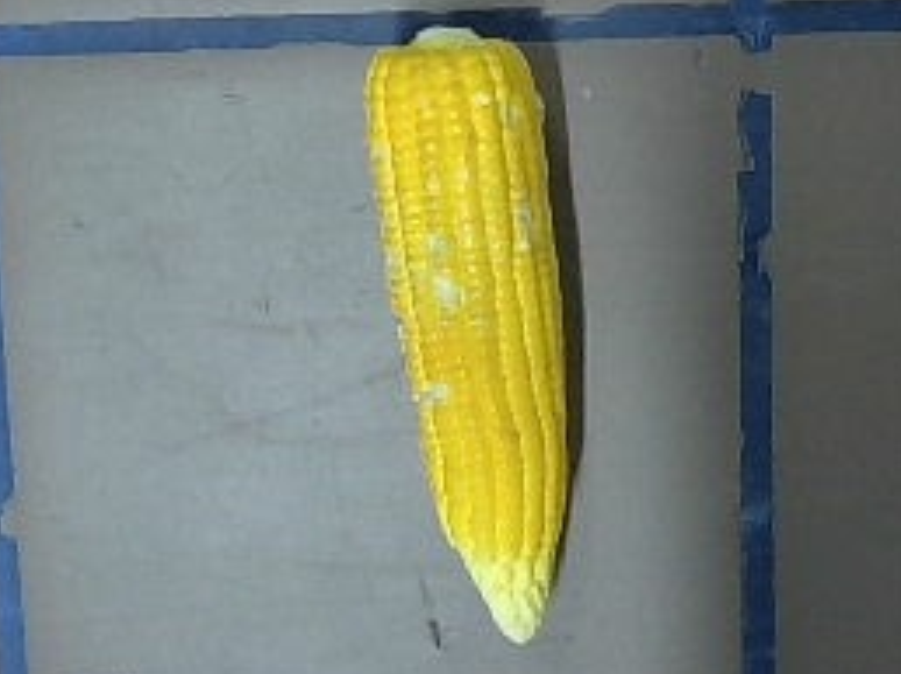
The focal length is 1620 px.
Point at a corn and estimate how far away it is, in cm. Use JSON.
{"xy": [455, 113], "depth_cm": 44.8}
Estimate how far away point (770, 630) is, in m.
0.516
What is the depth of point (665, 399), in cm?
50.6
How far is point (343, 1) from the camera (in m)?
0.492
